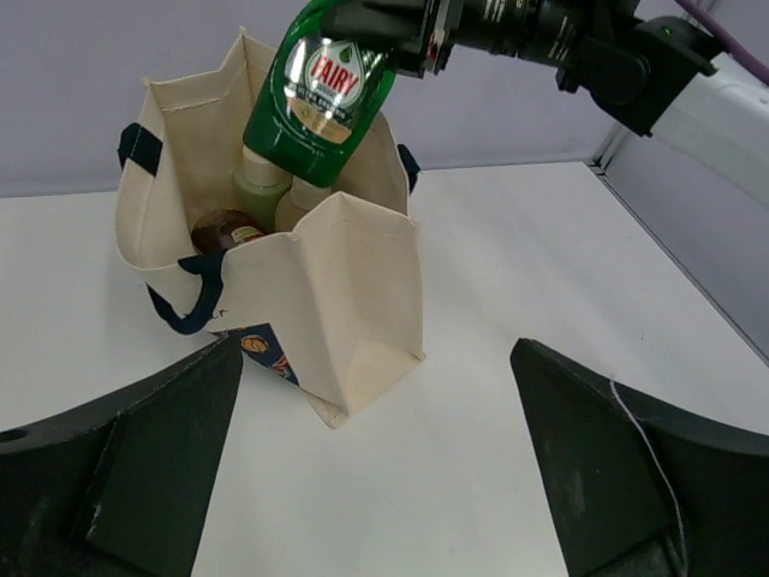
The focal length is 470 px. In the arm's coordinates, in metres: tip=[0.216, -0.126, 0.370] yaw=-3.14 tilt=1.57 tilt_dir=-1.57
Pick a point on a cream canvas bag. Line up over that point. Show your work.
Cream canvas bag: pixel (349, 301)
Spot straight below the gripper: (311, 569)
Offset right in the image ≈ 0.005 m
Offset up in the image ≈ 0.207 m
Image right, in the arm's axes = (cos(yaw), sin(yaw)) = (cos(-3.14), sin(-3.14)) = (-1.000, -0.002)
Image up, in the arm's axes = (-sin(yaw), cos(yaw)) = (0.002, -1.000)
Move = offset right · image right + offset up · image up = 0.005 · (-1.000, -0.002) + 0.207 · (0.002, -1.000) = (-0.005, -0.207) m
Target = tip + move = (0.216, -0.126) + (-0.005, -0.207) = (0.211, -0.333) m
Length of the move = √((-0.005)² + (-0.207)²) = 0.207 m
Lined up to begin with (within 0.02 m)? 0.207 ≥ 0.02, so no
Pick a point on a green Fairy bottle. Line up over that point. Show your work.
Green Fairy bottle: pixel (319, 96)
Spot straight below the gripper: (311, 569)
Offset right in the image ≈ -0.043 m
Offset up in the image ≈ 0.275 m
Image right, in the arm's axes = (cos(yaw), sin(yaw)) = (cos(-3.14), sin(-3.14)) = (-1.000, -0.002)
Image up, in the arm's axes = (-sin(yaw), cos(yaw)) = (0.002, -1.000)
Move = offset right · image right + offset up · image up = -0.043 · (-1.000, -0.002) + 0.275 · (0.002, -1.000) = (0.044, -0.275) m
Target = tip + move = (0.216, -0.126) + (0.044, -0.275) = (0.260, -0.401) m
Length of the move = √(0.044² + (-0.275)²) = 0.278 m
Lined up to begin with (within 0.02 m)? 0.278 ≥ 0.02, so no
